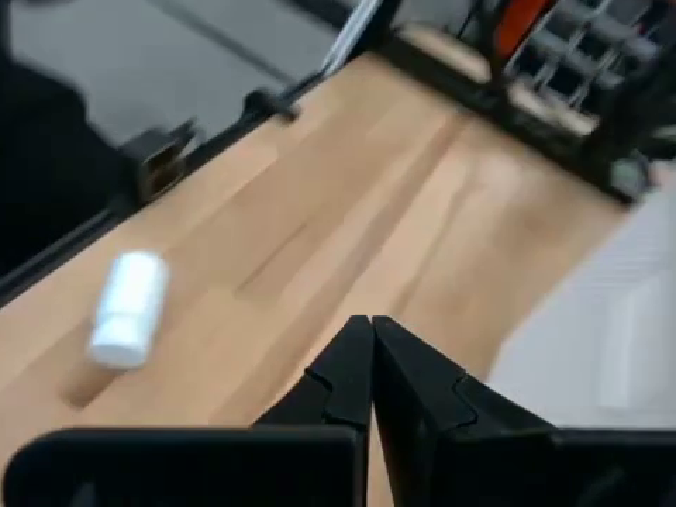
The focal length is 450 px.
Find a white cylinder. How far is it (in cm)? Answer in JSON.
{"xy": [131, 303], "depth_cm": 29.6}
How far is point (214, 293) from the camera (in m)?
0.350
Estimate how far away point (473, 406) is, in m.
0.061
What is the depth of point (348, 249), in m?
0.414
